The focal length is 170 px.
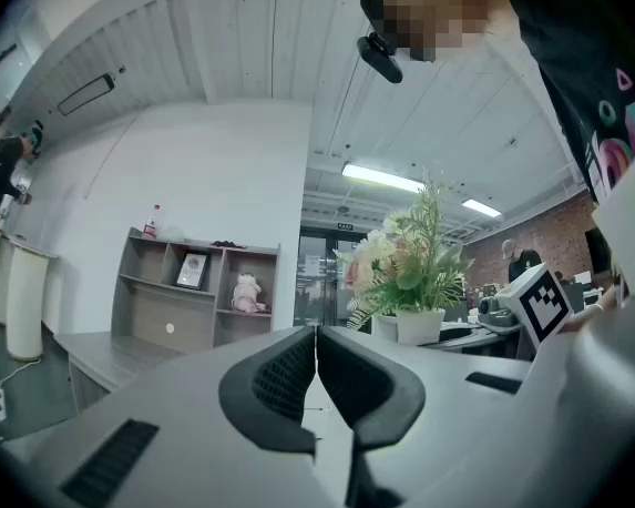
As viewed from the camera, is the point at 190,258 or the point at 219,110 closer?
the point at 190,258

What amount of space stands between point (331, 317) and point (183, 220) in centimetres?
367.2

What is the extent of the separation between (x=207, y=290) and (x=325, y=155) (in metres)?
2.481

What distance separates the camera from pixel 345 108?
1620mm

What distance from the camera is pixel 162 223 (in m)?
0.915

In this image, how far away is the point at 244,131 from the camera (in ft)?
4.081

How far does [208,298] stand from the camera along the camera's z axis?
0.872 meters

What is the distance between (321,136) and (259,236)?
1922 millimetres

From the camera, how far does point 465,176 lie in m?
2.425

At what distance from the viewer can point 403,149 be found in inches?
83.96

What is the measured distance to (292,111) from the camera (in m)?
1.430

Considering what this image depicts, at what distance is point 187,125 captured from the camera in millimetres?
1152

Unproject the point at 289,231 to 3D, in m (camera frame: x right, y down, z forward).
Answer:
(-0.181, -0.148, 1.074)

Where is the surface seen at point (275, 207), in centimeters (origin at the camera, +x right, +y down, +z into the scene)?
(-28.8, -31.4, 109.8)

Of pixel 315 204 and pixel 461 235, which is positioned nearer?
pixel 315 204

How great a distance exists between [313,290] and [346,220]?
1935 millimetres

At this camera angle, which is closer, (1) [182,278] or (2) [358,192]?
(1) [182,278]

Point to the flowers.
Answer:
(405, 268)
